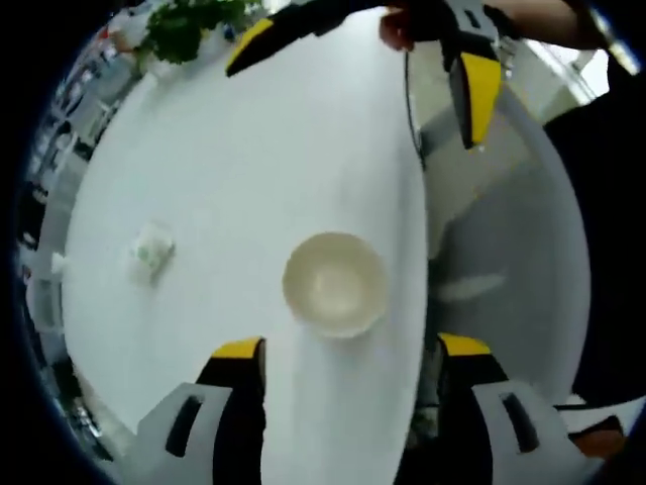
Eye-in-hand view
**Question:** Of the two, the cream-white round paper cup at (x=335, y=285) and pixel (x=185, y=259), which one is farther back?
**Answer:** Pixel (x=185, y=259).

**Question:** Looking at this photo, is pixel (x=364, y=317) or the white table at (x=233, y=172) farther from where the picture was taken?
**Answer:** The white table at (x=233, y=172).

**Question:** Could you estimate how far pixel (x=371, y=160) is from the camera? A rough figure will do. Write numbers in words.
**Answer:** Twenty-eight centimetres.

**Question:** From the viewpoint of this shot, is pixel (x=400, y=150) under 51 centimetres away? True or false?
**Answer:** True.

**Question:** How far into the scene is pixel (x=375, y=354), counting from the camera? A rough figure will do. Write numbers in words.
**Answer:** Twenty-three centimetres.

**Question:** Distance of pixel (x=210, y=382) from camera < 3.2 centimetres? True or false?
**Answer:** False.

**Question:** distance from camera to pixel (x=247, y=232)? A rough figure will do. Write numbers in words.
**Answer:** Twenty-six centimetres.

